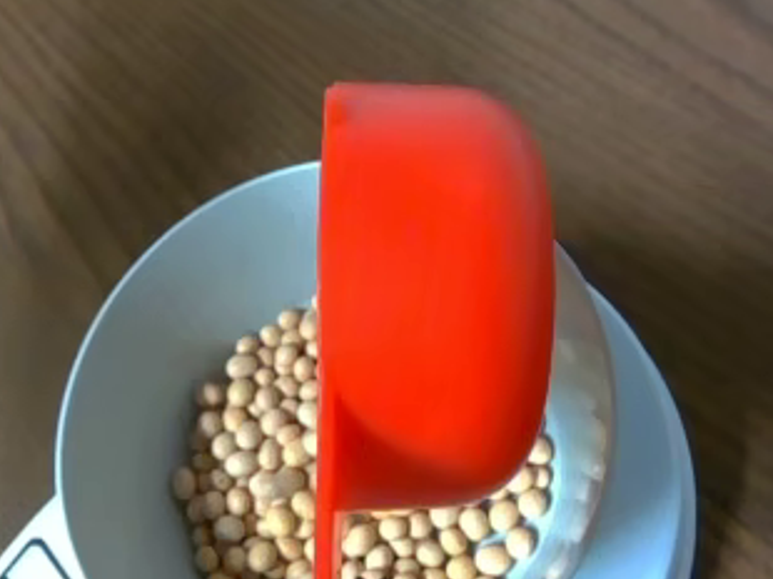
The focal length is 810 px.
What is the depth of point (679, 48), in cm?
26.5
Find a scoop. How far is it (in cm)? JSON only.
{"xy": [435, 230], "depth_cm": 9.4}
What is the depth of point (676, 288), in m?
0.24
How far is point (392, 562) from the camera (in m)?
0.19
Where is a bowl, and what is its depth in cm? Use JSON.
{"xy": [225, 273], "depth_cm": 20.5}
